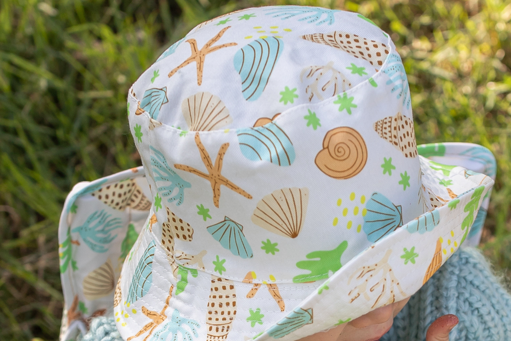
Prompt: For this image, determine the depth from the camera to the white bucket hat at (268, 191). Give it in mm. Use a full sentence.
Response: In camera coordinates, the white bucket hat at (268, 191) has a depth of 598 millimeters.

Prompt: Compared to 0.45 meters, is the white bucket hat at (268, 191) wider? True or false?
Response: False.

